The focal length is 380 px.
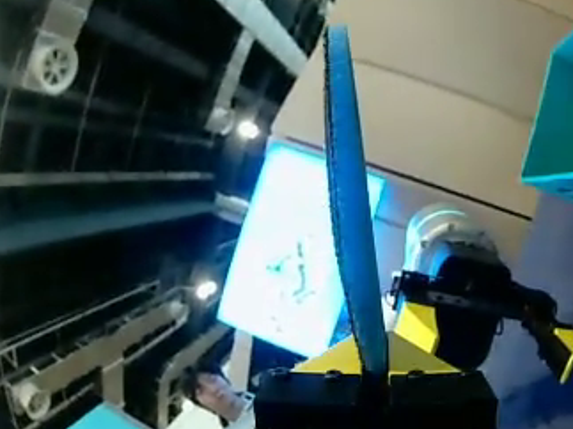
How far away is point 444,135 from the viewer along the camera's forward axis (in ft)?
6.291

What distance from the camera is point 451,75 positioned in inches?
77.99

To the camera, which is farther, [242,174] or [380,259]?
[242,174]

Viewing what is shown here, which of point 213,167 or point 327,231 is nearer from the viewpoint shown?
point 327,231

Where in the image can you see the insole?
(348, 188)

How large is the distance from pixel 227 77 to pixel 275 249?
446.5 centimetres

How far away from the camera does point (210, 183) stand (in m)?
6.396

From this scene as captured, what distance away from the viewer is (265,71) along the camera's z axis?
6.084 m

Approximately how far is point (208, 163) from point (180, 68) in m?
1.757

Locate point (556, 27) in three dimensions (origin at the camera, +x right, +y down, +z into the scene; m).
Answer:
(1.670, -1.230, 1.717)

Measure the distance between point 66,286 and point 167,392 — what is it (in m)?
2.930

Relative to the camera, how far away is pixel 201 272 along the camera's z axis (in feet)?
21.775

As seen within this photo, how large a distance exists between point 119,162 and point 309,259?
3838 millimetres

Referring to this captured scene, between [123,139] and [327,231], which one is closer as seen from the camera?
[327,231]

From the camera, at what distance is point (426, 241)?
14.56 inches

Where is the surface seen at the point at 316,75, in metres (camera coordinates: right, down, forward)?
(0.158, -0.839, 2.150)

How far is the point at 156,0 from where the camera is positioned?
13.727ft

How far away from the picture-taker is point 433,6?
6.431ft
